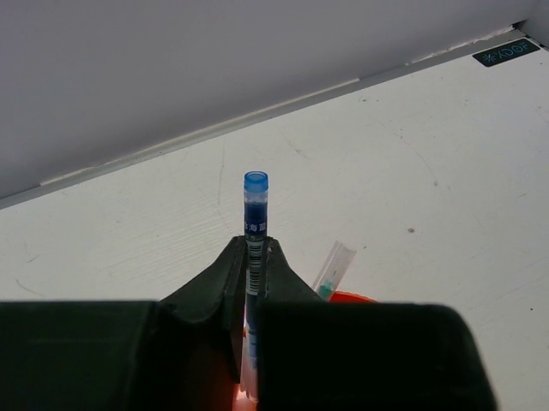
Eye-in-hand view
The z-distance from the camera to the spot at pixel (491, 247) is 34.5 cm.
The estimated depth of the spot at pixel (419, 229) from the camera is 35.8 cm.
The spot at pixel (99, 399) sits 2.9 cm from the camera.
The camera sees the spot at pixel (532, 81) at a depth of 47.9 cm.
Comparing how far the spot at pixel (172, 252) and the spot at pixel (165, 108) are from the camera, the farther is the spot at pixel (165, 108).
